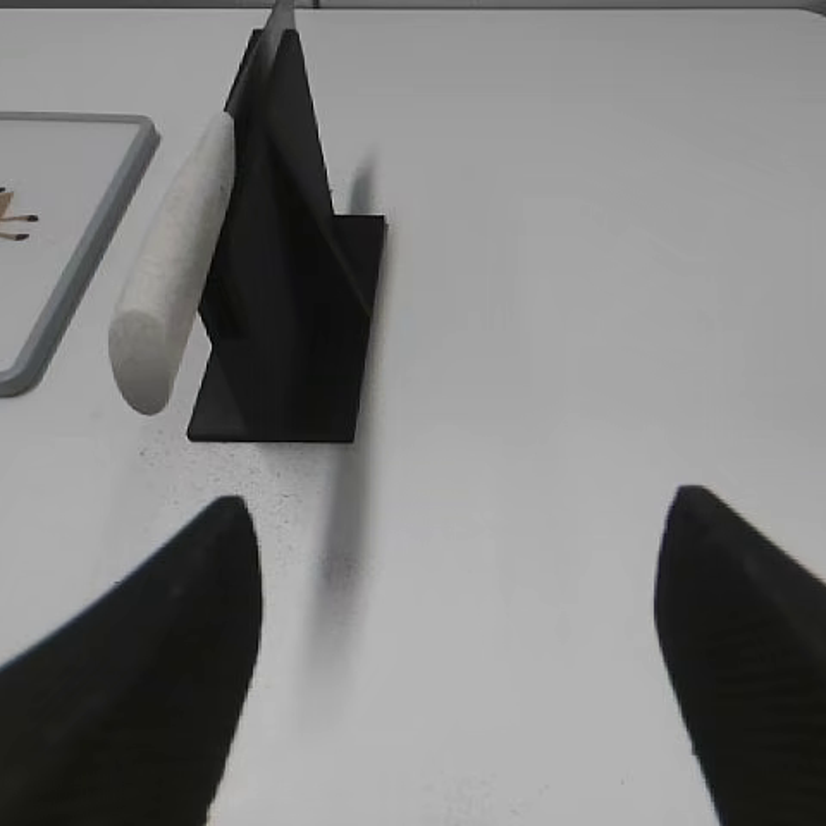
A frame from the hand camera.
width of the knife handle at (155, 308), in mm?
21 millimetres
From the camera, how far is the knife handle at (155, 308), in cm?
25.0 centimetres
